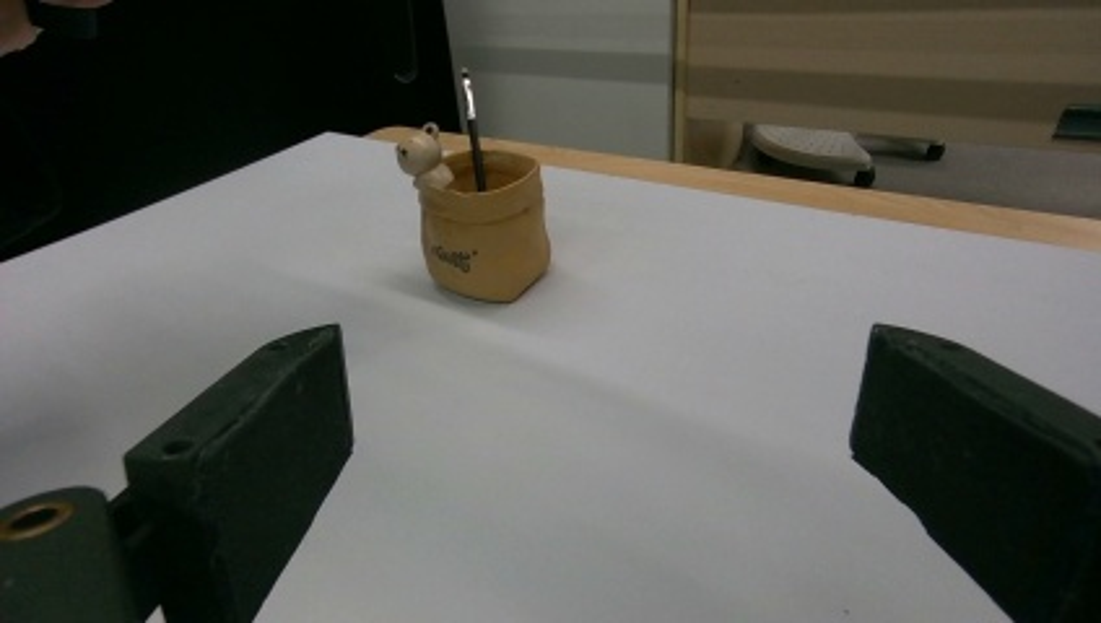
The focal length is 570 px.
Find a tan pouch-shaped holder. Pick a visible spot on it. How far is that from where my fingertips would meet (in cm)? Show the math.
Where the fingertips would meet: at (594, 343), depth ≈ 11.2 cm
Tan pouch-shaped holder: at (484, 227), depth ≈ 32.9 cm
Forward = object depth - fingertip depth = 32.9 - 11.2 = 21.7 cm
Right of the fingertips ≈ -4.7 cm
Down from the fingertips ≈ -5.5 cm
Straight-line distance = √(forward² + right² + down²) = √(21.7² + (-4.7)² + (-5.5)²) = 22.9 cm
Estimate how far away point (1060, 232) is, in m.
0.397
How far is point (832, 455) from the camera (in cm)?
24.1
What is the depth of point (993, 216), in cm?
42.5
